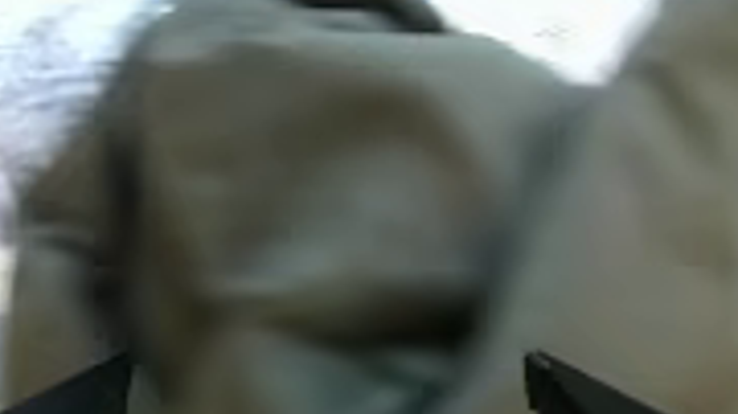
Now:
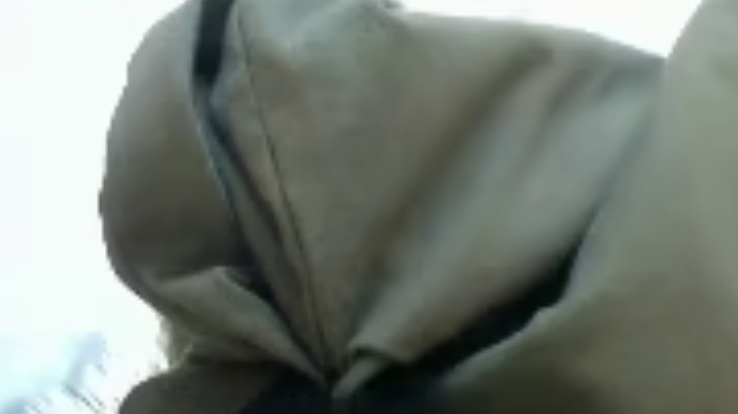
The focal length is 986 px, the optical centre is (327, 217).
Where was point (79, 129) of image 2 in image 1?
out of view
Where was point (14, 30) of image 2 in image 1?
out of view
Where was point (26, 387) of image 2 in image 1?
out of view
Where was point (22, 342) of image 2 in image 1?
out of view
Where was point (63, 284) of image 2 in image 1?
out of view
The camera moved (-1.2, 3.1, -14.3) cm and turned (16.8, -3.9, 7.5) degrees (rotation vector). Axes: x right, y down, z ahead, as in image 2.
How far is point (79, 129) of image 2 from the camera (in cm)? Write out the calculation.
Match in image 1: out of view, so can't triangulate
Estimated depth: about 38.7 cm
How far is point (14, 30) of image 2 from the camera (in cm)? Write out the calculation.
Match in image 1: out of view, so can't triangulate
Estimated depth: about 38.6 cm
